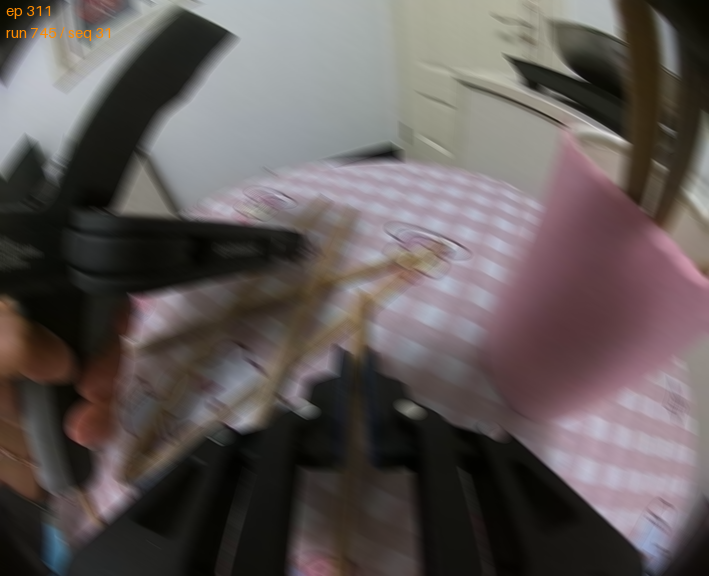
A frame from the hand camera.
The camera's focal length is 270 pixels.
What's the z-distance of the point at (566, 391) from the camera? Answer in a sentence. In this image, the depth of the point at (566, 391) is roughly 0.073 metres.
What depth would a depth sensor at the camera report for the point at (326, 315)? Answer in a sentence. The point at (326, 315) is at a depth of 0.155 metres.
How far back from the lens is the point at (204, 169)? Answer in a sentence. The point at (204, 169) sits 1.195 metres from the camera.
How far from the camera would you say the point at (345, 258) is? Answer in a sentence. The depth of the point at (345, 258) is 0.179 metres.
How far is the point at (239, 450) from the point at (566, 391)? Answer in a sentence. A string stretched from the point at (239, 450) to the point at (566, 391) would measure 0.111 metres.
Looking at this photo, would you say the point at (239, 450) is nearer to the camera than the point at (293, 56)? Yes
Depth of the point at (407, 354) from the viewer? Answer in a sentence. Along the camera's viewing axis, the point at (407, 354) is 0.134 metres out.
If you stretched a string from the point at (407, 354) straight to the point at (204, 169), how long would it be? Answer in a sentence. Between the point at (407, 354) and the point at (204, 169), the distance is 1.492 metres.
